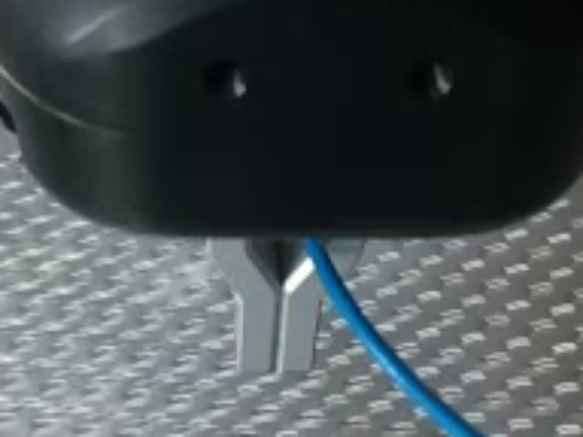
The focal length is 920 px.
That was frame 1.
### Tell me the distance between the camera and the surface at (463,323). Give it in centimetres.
~43.7 centimetres

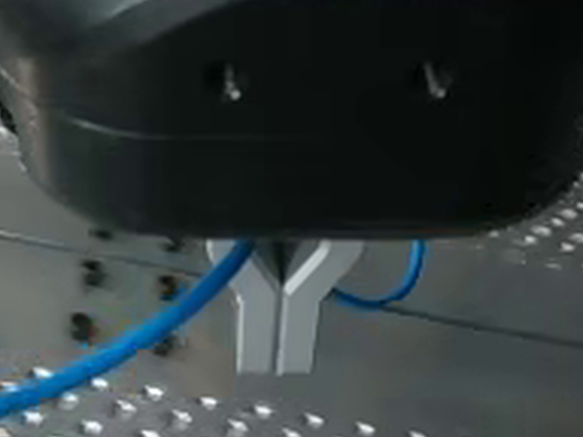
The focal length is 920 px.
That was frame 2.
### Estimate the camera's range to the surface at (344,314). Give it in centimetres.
~38.4 centimetres

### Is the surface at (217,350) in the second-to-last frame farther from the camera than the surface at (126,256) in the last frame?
yes

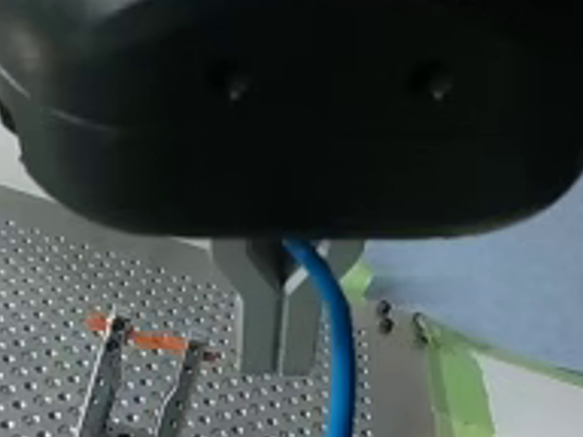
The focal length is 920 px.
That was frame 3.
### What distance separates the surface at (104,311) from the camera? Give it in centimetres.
~60.9 centimetres

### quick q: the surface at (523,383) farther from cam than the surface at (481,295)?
no

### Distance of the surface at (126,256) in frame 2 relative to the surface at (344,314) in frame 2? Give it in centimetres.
~9.3 centimetres

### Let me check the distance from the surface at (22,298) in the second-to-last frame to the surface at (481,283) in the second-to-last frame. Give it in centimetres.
~20.8 centimetres

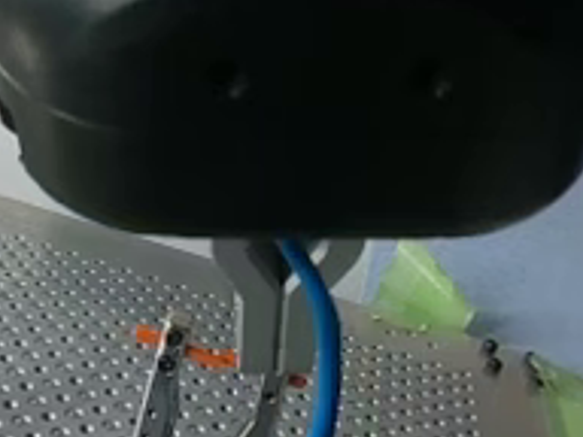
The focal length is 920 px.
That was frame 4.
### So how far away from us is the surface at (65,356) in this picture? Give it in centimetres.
~49.7 centimetres

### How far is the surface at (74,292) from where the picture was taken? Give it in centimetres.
~57.7 centimetres

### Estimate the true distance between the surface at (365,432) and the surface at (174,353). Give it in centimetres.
~33.0 centimetres

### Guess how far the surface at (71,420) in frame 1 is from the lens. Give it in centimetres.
~40.9 centimetres

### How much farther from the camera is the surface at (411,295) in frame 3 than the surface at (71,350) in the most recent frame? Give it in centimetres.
31.2 centimetres

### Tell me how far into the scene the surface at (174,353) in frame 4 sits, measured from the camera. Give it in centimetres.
~20.1 centimetres

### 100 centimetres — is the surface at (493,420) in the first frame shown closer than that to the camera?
yes

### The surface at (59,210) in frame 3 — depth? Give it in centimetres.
~73.7 centimetres

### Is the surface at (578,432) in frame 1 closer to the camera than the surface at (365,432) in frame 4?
yes

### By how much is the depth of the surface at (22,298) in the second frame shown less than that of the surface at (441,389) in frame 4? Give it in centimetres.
25.4 centimetres

